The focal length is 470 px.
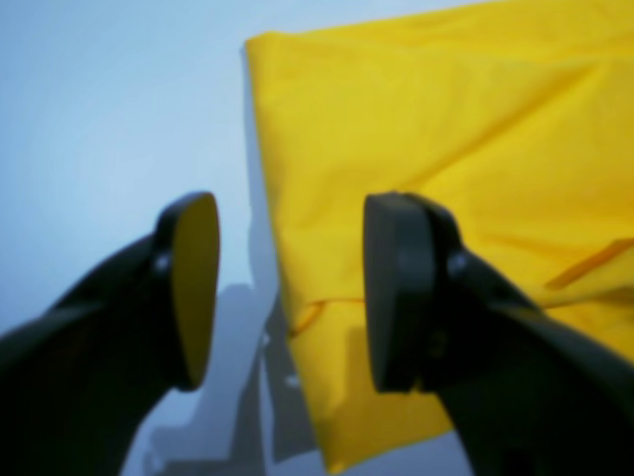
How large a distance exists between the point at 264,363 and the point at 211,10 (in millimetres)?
157

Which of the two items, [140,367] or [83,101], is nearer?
[140,367]

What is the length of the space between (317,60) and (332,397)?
0.142 metres

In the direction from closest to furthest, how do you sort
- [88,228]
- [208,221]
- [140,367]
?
[140,367], [208,221], [88,228]

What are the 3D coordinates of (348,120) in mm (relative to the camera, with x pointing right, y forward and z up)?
(13, 205, 51)

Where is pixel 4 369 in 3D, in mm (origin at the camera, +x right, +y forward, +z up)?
(-39, 56, -16)

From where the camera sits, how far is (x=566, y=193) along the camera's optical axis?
0.213 metres

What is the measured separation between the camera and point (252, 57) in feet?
0.666

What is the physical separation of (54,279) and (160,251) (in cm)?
13.0

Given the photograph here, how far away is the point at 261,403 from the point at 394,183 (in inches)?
4.40

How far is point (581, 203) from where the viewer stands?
216mm

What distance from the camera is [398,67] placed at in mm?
210

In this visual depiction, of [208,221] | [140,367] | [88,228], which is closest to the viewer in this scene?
[140,367]

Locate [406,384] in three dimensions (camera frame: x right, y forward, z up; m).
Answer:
(0.018, 0.094, -0.029)

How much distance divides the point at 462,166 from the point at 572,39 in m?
0.087

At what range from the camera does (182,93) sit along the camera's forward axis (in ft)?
0.667

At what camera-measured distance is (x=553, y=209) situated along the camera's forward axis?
0.215m

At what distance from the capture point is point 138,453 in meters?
0.191

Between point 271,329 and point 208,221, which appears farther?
point 271,329

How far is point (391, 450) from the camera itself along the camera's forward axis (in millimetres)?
206

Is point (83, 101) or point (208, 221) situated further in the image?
point (83, 101)

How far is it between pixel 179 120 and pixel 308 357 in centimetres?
11.4

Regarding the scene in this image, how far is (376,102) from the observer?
20.8 cm
